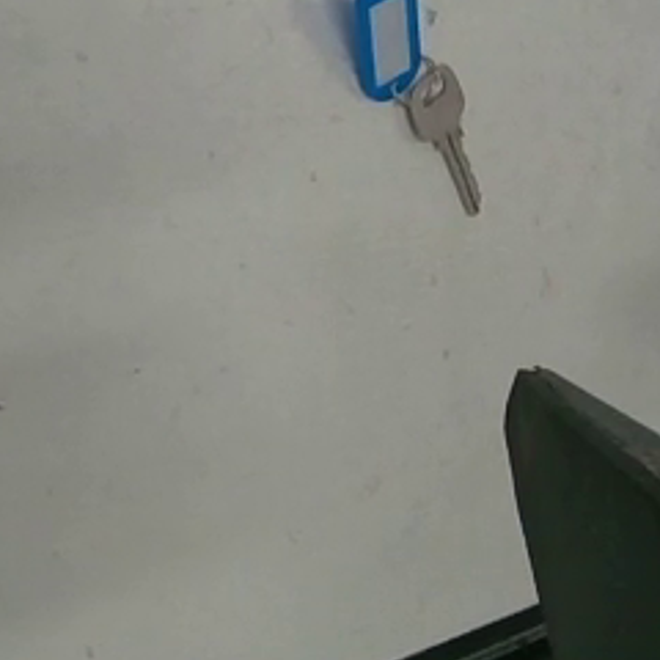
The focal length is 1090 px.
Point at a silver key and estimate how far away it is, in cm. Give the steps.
Location: (435, 97)
Edge pixels: (424, 70), (472, 214)
Size in pixels = √((472 − 424)² + (214 − 70)²) = 152 px
Actual size ≈ 5.3 cm
Distance from the camera = focal length × actual size ÷ size in pixels = 1090 × 5.3 ÷ 152 = 38.0 cm
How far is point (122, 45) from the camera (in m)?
0.300
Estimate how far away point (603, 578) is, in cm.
11.0
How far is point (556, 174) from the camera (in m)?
0.392
